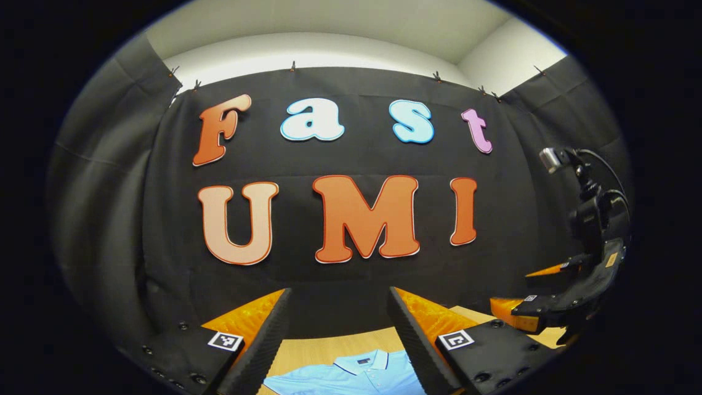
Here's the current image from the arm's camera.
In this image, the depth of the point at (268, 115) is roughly 755 millimeters.
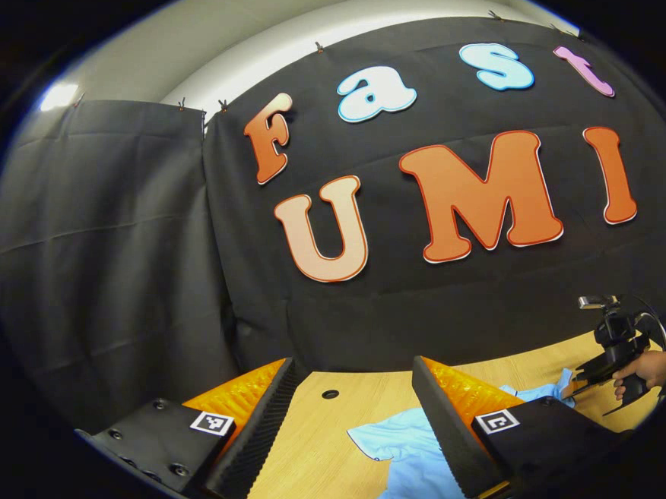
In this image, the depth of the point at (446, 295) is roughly 573 millimeters.
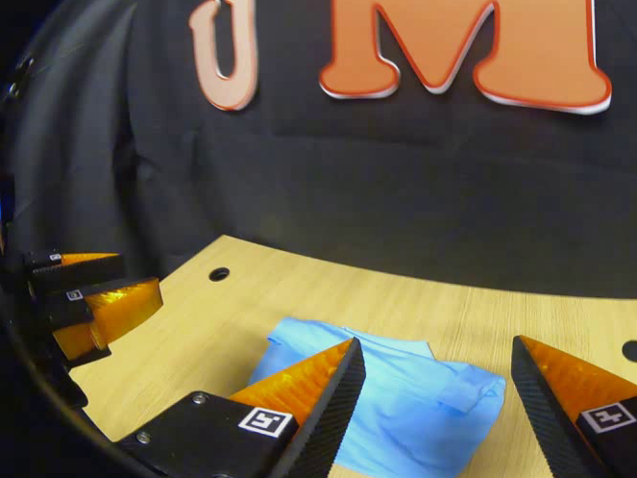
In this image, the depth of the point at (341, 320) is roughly 488 millimeters.
